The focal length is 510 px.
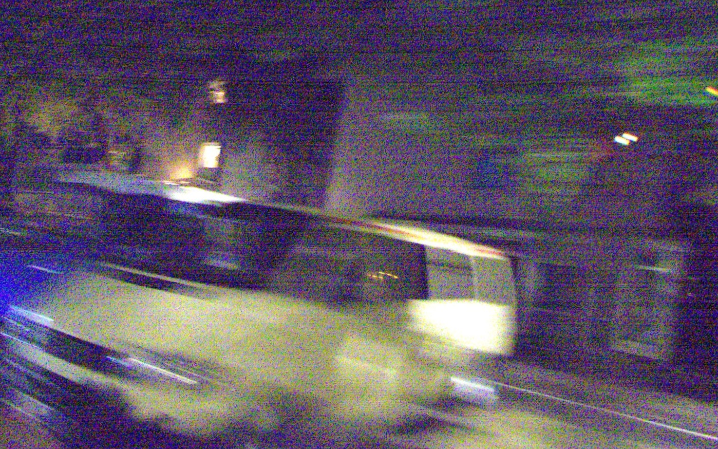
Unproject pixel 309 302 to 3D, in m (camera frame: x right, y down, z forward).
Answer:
(-0.30, 0.46, 3.11)

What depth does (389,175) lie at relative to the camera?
668 inches

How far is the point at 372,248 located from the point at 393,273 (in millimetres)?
303

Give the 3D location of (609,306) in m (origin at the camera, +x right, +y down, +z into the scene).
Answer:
(1.50, 0.47, 2.94)

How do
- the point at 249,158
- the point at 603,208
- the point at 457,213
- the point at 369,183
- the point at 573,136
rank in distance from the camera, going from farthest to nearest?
the point at 249,158 → the point at 369,183 → the point at 457,213 → the point at 573,136 → the point at 603,208

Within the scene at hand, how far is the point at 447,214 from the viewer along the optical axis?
51.0 feet

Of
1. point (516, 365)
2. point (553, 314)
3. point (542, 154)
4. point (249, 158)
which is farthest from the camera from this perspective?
point (249, 158)

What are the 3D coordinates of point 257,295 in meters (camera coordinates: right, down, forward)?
(-0.57, 0.39, 2.85)

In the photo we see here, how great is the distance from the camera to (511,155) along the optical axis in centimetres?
500

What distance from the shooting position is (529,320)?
1399cm

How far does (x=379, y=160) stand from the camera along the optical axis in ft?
56.7

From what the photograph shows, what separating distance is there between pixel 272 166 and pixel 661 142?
18.8 meters

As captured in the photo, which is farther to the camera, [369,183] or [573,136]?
[369,183]

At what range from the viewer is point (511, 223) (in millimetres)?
14388

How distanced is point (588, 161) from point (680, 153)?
0.56 meters

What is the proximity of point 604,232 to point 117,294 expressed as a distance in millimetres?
2914

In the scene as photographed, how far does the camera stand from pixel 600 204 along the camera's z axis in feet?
10.0

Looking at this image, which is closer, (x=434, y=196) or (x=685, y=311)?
(x=434, y=196)

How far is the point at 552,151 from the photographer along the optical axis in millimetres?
5074

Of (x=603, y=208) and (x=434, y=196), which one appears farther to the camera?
(x=434, y=196)

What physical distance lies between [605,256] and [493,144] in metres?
1.70

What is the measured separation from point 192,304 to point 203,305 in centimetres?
6

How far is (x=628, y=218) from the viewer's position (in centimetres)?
301
